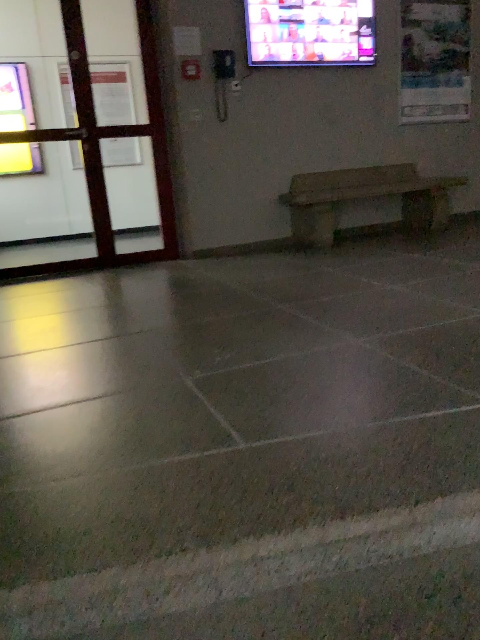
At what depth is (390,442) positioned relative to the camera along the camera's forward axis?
54.3 inches

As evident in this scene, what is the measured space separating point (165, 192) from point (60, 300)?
1.53 m

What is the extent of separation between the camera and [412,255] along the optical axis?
3.86 m

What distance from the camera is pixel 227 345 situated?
2.21 meters

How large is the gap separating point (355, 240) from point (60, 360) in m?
3.20

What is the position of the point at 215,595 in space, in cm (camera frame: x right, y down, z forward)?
(-5, 59, 112)

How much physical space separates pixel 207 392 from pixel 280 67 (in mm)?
3665

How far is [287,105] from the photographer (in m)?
4.66

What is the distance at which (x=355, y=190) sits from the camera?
4516mm

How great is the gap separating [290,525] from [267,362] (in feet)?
3.02

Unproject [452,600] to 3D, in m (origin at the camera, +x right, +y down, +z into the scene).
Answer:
(0.44, 0.59, 1.09)

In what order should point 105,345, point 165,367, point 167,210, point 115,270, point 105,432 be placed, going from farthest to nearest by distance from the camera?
point 167,210
point 115,270
point 105,345
point 165,367
point 105,432

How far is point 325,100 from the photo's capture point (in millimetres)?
4758

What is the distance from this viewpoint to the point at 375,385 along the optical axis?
5.67 ft

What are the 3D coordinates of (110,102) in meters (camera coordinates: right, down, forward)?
(-1.08, -1.76, 4.46)

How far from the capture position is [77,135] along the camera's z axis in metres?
4.14

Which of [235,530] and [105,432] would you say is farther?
[105,432]

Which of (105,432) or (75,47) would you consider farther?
(75,47)

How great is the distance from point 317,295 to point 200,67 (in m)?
2.45

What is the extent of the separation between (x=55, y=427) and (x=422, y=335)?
1.41 m

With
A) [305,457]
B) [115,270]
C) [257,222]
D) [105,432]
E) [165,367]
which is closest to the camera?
[305,457]

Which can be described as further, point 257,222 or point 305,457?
point 257,222

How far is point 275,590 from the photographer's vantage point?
3.74 ft
